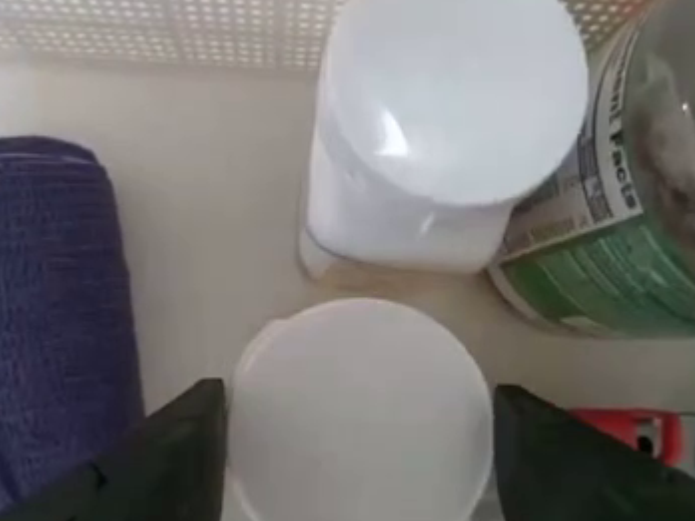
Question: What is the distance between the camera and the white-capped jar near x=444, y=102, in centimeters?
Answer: 9.1 centimetres

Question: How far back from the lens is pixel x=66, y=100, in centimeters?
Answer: 17.2 centimetres

